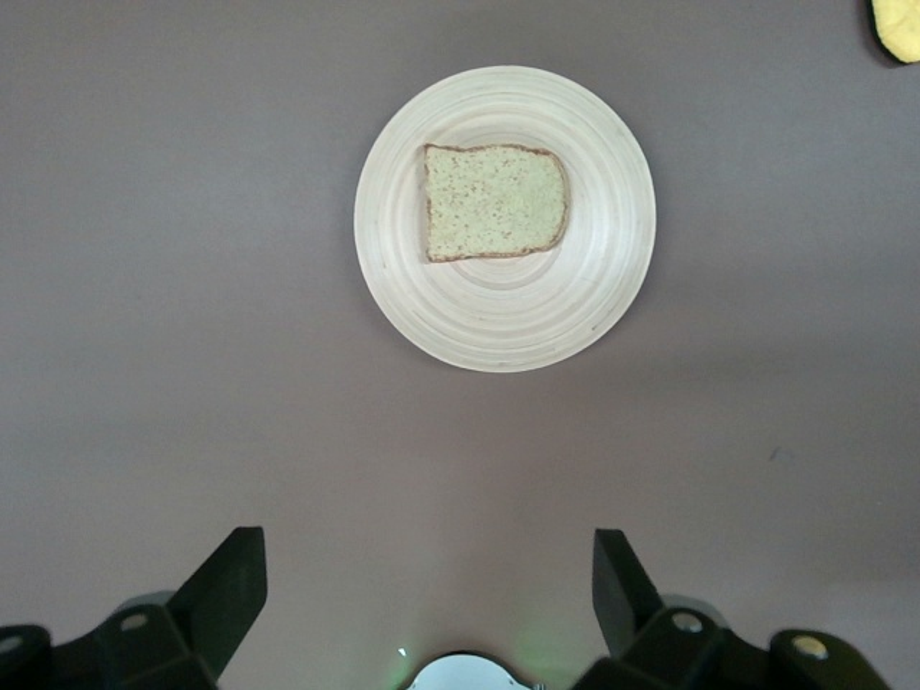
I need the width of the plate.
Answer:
30 cm wide.
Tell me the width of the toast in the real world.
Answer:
Somewhere near 14 cm.
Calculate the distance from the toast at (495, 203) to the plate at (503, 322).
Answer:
Straight line: 12 cm.
